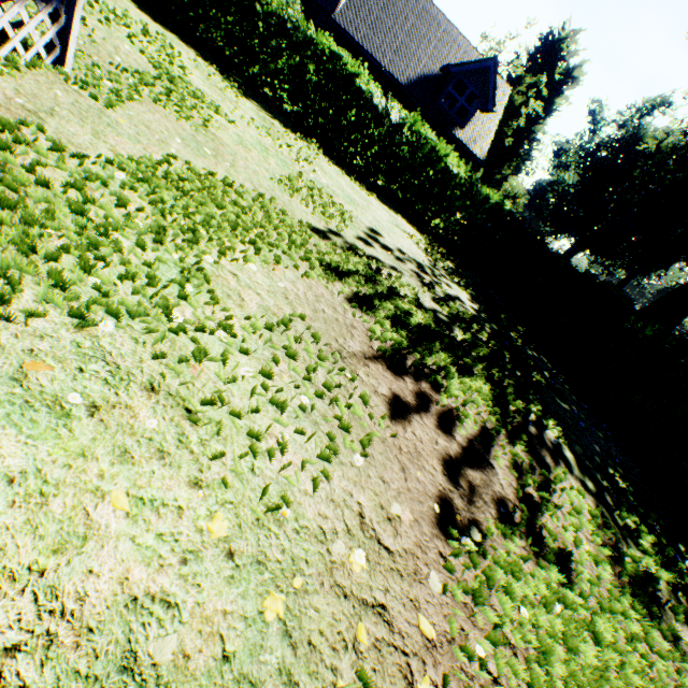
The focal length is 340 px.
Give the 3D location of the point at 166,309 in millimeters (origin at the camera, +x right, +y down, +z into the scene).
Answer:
(-1134, -223, 2193)

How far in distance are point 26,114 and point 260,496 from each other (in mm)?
3841

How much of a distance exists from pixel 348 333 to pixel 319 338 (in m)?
0.74

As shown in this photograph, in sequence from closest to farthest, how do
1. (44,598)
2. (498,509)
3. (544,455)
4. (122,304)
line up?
(44,598), (122,304), (498,509), (544,455)

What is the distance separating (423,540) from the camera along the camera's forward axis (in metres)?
2.21

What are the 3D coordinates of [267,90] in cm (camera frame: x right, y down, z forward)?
(-274, -901, 1224)

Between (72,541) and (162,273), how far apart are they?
6.06 ft

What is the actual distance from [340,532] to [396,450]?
0.98 meters

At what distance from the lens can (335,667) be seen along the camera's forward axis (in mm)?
1453

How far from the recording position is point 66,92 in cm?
371

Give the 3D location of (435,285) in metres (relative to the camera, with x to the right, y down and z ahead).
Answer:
(1.95, -1.25, 7.32)

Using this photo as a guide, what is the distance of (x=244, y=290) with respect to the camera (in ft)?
10.1

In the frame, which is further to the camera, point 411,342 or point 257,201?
point 257,201

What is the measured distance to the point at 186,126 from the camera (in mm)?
5277

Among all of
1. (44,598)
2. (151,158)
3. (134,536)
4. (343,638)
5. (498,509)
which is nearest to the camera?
(44,598)

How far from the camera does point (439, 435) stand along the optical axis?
3.39 metres

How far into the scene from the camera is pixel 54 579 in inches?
45.7

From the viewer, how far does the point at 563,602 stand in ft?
8.57

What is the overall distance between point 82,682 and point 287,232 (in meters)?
4.25

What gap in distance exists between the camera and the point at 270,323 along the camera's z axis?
295cm

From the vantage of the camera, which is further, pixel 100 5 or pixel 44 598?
pixel 100 5

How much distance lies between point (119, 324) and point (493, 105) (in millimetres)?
22398
